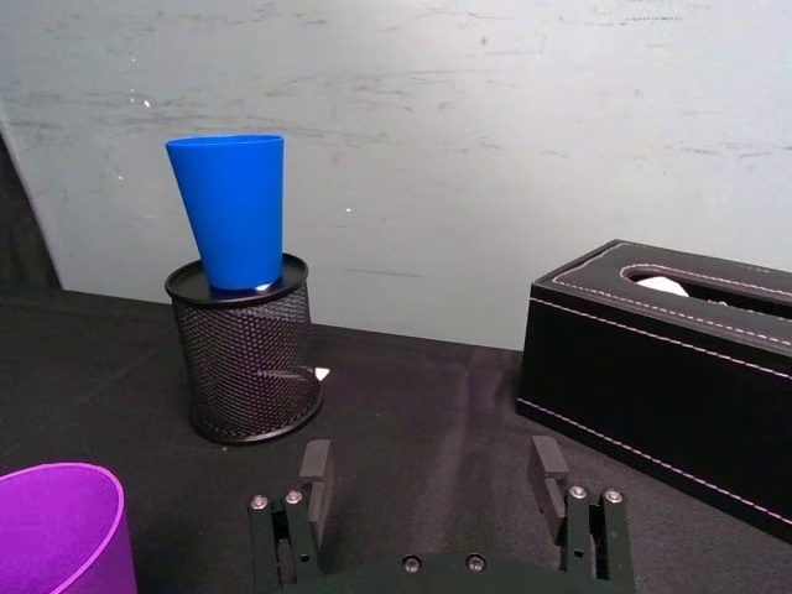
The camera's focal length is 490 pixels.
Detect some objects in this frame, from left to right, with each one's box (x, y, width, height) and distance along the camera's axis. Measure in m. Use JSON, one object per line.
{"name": "purple cup", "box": [0, 463, 136, 131], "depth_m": 0.172}
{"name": "blue cup", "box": [166, 135, 119, 155], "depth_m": 0.254}
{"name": "black mesh pen holder", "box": [166, 254, 156, 189], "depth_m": 0.286}
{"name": "black tissue box", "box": [516, 241, 276, 301], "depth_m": 0.248}

